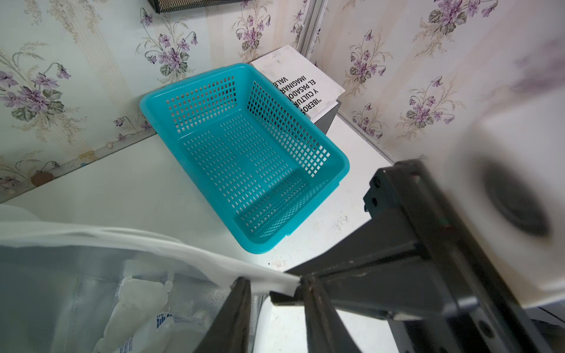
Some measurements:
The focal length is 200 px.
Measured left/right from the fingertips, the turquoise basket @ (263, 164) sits 36 millimetres left.
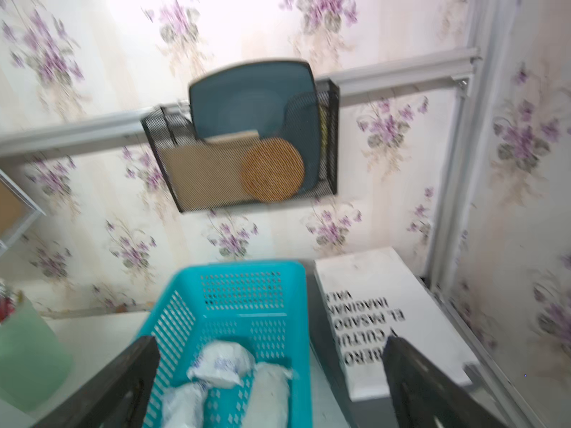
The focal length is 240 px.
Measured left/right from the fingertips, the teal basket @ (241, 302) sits 55 millimetres left.
